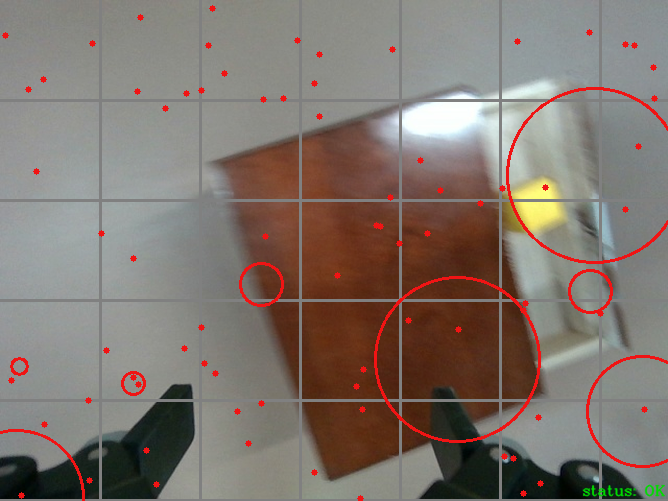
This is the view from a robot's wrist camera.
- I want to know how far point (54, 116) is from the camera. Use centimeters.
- Judging by eye, point (54, 116) is 53.4 cm from the camera.
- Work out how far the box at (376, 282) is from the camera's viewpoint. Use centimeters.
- The distance from the camera to the box at (376, 282) is 39.9 cm.
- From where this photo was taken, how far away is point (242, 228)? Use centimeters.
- Point (242, 228) appears at a camera distance of 37.6 cm.
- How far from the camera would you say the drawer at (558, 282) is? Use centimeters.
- The estimated depth of the drawer at (558, 282) from the camera is 66.6 cm.
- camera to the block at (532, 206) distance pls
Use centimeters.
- The camera is separated from the block at (532, 206) by 58.2 cm.
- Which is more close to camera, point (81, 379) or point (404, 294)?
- Point (81, 379) and point (404, 294) differ in depth, and the closer of them is point (404, 294).
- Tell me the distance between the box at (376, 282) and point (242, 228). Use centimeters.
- The vector from the box at (376, 282) to point (242, 228) has a length of 13.9 cm.
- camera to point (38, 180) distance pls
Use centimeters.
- Measured from the camera, point (38, 180) is 54.1 cm away.
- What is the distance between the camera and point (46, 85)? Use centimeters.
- The image puts point (46, 85) at a depth of 52.9 cm.
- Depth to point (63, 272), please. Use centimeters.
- From where the picture was taken, point (63, 272) is about 56.1 cm away.
